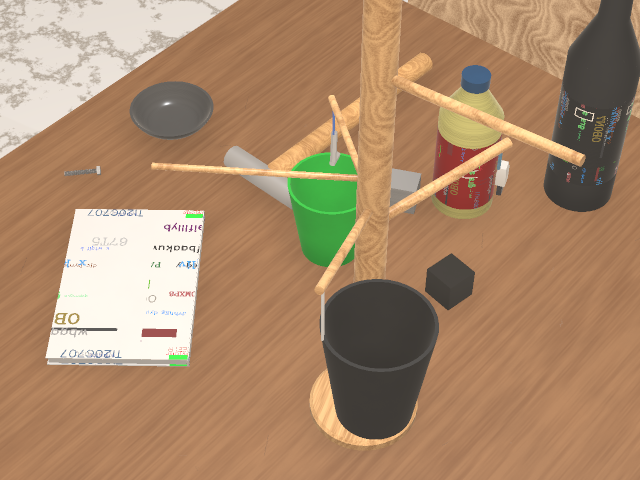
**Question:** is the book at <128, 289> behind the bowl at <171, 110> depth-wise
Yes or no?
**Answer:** no

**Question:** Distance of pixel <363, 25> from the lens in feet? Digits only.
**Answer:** 2.9

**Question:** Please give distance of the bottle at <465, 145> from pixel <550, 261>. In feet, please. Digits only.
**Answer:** 0.5

